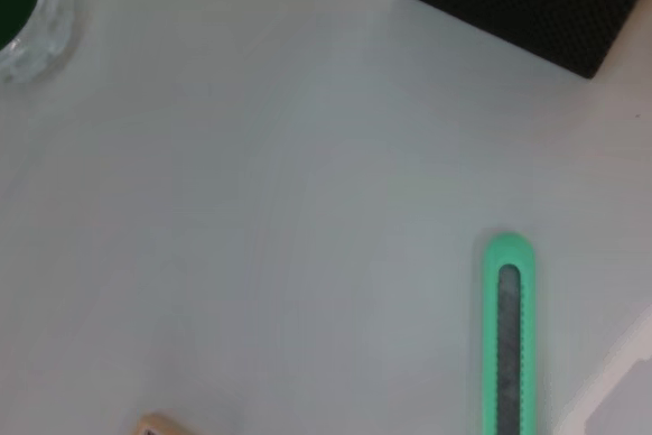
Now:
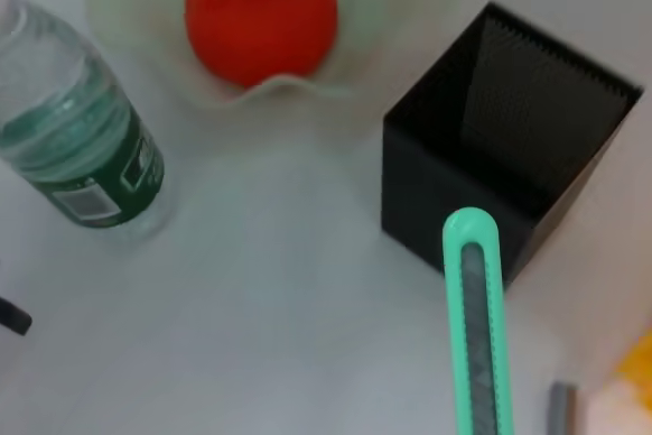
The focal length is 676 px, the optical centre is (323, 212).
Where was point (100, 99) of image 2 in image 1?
out of view
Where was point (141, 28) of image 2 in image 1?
out of view
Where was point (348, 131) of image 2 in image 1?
out of view
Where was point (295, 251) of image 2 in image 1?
[272, 51]
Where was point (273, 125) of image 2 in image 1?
out of view
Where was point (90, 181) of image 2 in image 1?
out of view
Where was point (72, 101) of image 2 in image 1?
out of view
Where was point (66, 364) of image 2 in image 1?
out of view
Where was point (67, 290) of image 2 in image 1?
out of view
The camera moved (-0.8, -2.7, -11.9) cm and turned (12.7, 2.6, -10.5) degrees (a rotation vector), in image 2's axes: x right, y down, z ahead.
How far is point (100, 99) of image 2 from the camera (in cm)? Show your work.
Same point in image 1: out of view, so can't triangulate
Estimated depth ≈ 28.6 cm
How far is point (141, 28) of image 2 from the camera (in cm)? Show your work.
Same point in image 1: out of view, so can't triangulate
Estimated depth ≈ 38.1 cm
